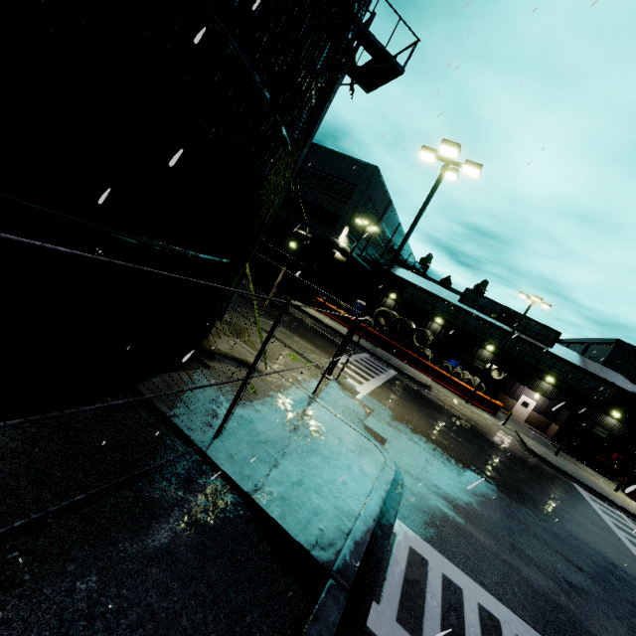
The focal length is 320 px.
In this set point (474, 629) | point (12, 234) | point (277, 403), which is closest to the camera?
point (12, 234)

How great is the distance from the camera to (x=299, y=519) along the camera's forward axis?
17.1 ft

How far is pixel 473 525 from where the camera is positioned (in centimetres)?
851

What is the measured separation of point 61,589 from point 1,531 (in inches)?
32.9

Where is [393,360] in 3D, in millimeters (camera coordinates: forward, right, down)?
(27047, 6381, 3592)

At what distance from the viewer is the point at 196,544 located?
414cm

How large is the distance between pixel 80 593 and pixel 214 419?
137 inches

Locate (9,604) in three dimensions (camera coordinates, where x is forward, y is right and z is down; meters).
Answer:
(2.79, -2.71, 2.52)

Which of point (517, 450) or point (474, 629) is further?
point (517, 450)

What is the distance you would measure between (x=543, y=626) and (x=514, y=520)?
171 inches

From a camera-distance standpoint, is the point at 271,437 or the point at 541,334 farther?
the point at 541,334

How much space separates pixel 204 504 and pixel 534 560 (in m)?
9.01

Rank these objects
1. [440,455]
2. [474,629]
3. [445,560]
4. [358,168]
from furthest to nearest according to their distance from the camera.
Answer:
[358,168] > [440,455] > [445,560] > [474,629]

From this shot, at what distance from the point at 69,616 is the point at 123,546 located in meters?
0.77

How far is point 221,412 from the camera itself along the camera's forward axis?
6891 mm

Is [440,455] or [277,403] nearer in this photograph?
[277,403]

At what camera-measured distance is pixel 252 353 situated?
11234mm

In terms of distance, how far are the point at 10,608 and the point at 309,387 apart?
9036mm

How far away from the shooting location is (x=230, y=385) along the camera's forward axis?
8258mm

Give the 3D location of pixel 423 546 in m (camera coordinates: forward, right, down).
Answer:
(6.64, 2.21, 4.77)

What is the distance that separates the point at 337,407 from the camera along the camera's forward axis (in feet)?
36.1

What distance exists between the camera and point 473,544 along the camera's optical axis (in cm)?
766

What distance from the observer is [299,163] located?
11.2 metres
